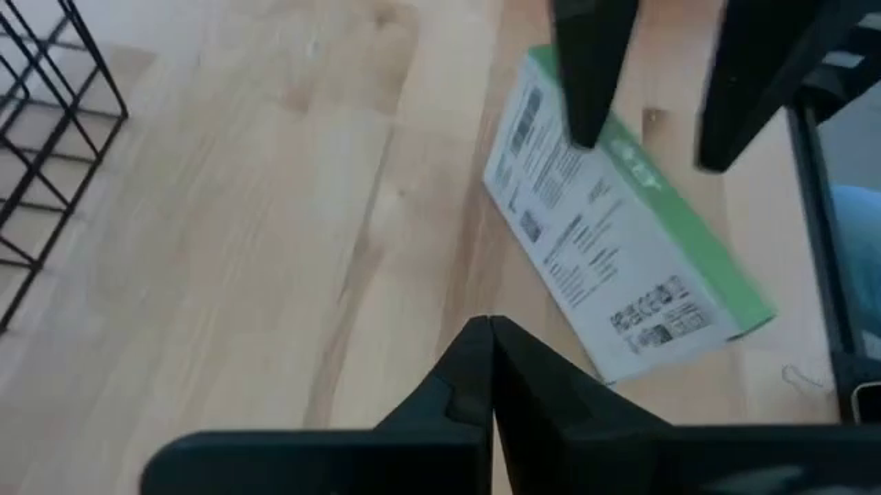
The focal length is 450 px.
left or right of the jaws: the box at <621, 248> right
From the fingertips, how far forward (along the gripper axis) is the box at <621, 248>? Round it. 0.05 m
